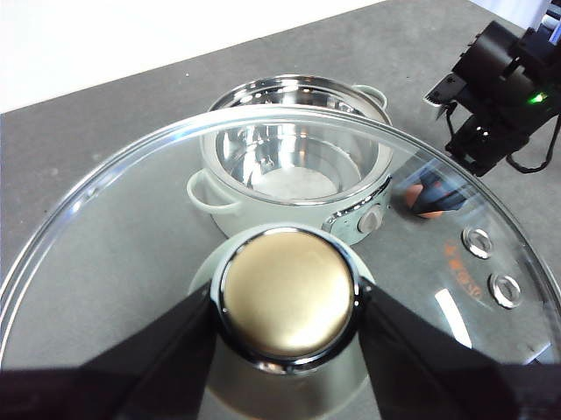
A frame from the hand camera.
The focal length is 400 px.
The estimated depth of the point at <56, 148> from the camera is 65.2 centimeters.
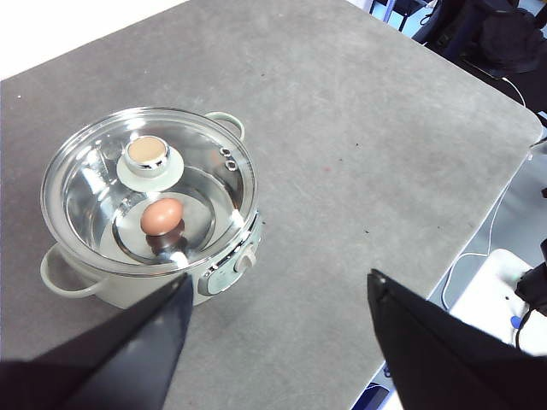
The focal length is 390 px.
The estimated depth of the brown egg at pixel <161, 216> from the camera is 49.5 centimeters.
